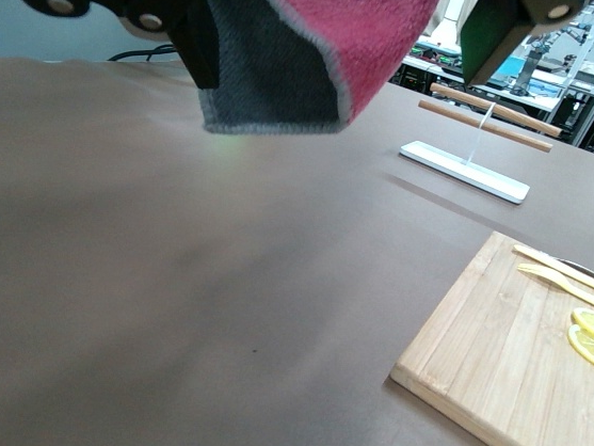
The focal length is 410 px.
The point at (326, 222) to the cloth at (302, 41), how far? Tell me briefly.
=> I'd say 30.7 centimetres.
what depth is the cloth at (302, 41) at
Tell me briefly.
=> 22.0 centimetres, roughly.
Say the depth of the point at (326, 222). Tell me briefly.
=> 51.0 centimetres.
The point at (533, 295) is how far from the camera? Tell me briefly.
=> It's about 42.8 centimetres away.
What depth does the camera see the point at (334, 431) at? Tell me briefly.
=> 26.8 centimetres, roughly.
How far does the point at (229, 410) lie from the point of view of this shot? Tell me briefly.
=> About 26.6 centimetres from the camera.
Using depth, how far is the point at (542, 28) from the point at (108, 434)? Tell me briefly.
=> approx 28.0 centimetres
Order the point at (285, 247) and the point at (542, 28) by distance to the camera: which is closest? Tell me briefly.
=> Pretty sure it's the point at (542, 28).
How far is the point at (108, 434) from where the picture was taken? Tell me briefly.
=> It's 23.7 centimetres away.
